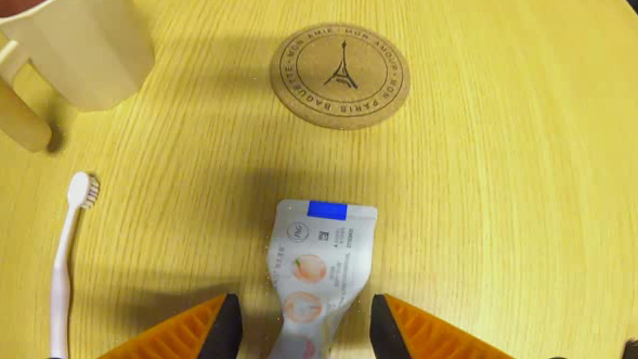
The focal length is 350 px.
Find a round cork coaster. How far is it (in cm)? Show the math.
Pixel: (339, 69)
Endpoints: (271, 76), (408, 76)
Span in pixels = 408 − 271 = 137 px
Real span ≈ 10.0 cm
Depth = focal length × real span ÷ span in pixels = 350 × 10.0 ÷ 137 = 25.5 cm
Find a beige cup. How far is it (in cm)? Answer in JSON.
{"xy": [64, 15], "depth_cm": 14.4}
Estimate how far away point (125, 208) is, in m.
0.196
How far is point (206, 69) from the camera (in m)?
0.245
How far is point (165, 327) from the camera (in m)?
0.111
